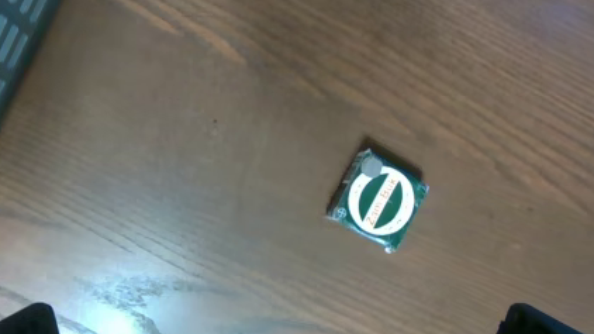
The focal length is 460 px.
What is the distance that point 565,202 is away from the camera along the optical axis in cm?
43.5

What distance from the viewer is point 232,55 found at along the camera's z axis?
1.270 feet

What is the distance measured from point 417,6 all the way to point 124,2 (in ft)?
0.834

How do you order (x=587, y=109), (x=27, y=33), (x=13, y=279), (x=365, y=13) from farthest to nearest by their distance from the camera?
1. (x=587, y=109)
2. (x=365, y=13)
3. (x=13, y=279)
4. (x=27, y=33)

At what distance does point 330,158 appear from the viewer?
399mm

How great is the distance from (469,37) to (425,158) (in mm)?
118

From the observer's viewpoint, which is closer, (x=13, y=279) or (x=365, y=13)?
(x=13, y=279)

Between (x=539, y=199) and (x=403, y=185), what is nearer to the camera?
(x=403, y=185)

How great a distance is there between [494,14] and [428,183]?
16.8cm

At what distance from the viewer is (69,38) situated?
365mm

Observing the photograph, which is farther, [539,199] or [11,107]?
[539,199]

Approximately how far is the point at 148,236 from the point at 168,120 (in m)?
0.097

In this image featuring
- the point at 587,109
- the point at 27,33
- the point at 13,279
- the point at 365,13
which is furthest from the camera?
the point at 587,109

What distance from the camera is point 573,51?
0.439 metres

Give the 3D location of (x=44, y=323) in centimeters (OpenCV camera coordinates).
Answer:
(-5.2, 3.2, 9.0)

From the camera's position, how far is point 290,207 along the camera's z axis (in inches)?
15.46

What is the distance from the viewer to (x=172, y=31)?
0.379 meters

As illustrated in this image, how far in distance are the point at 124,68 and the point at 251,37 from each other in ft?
0.358

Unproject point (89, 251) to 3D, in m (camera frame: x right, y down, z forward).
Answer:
(-0.170, 0.069, 0.365)

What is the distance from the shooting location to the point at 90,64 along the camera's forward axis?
1.206ft

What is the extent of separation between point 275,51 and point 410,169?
15.8cm

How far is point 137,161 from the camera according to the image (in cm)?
37.2

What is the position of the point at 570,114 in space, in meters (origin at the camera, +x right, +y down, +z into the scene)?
(0.256, -0.049, 0.438)
